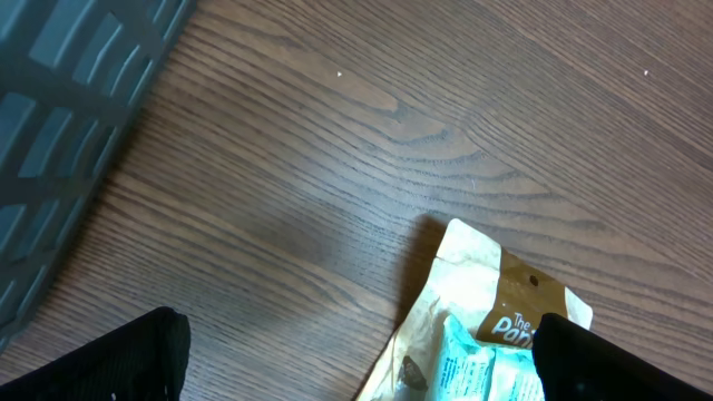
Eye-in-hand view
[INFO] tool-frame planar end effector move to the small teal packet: 7.6 cm right, 11.2 cm down
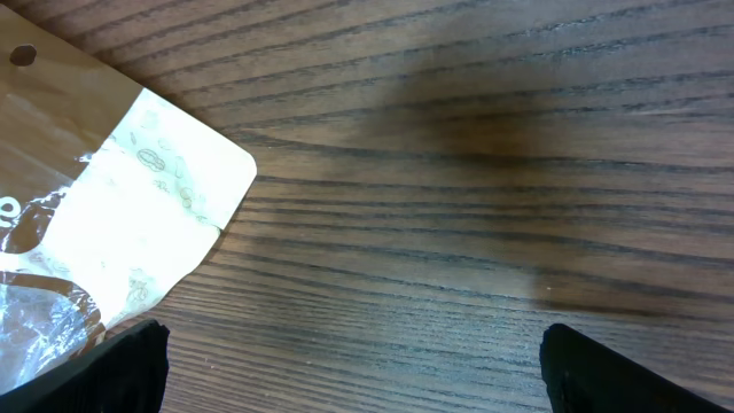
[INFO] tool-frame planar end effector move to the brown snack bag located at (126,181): 8.8 cm left, 2.2 cm up
